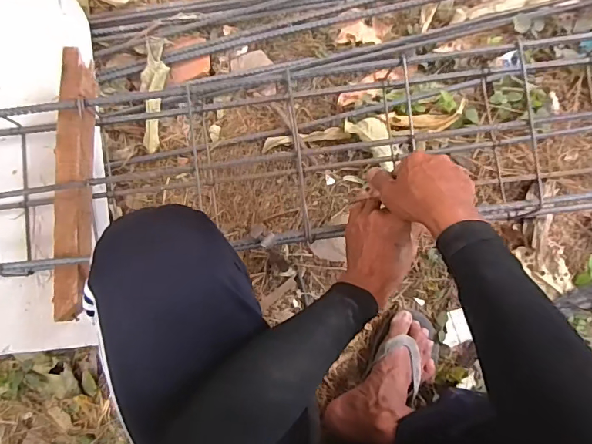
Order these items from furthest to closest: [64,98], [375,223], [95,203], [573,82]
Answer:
[573,82]
[95,203]
[64,98]
[375,223]

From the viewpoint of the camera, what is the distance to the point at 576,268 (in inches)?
29.45

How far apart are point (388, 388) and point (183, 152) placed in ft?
1.698

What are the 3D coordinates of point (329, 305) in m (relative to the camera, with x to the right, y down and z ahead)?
(0.035, 0.094, 0.469)

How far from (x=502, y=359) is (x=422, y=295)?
1.201 feet

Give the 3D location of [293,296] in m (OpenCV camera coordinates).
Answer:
(-0.008, 0.132, 0.737)

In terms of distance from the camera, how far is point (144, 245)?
37.9 cm

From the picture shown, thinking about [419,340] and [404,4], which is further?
[404,4]

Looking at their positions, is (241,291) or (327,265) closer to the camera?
(241,291)

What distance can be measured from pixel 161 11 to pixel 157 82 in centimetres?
14.5

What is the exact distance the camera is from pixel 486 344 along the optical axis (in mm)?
390

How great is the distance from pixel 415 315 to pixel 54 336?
23.24 inches

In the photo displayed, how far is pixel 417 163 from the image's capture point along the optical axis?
490 mm

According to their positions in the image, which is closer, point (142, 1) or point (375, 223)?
point (375, 223)

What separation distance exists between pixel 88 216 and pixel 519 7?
782 mm

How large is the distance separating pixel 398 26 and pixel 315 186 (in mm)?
312

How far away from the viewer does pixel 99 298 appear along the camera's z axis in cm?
37.3

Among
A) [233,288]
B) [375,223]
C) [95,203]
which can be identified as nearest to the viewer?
[233,288]

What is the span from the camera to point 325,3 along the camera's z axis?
805 mm

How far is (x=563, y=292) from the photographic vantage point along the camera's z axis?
0.734 m

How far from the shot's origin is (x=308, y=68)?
787mm

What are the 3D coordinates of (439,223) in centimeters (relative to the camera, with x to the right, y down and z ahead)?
(13.6, 0.4, 43.3)

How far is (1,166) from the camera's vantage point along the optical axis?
625mm
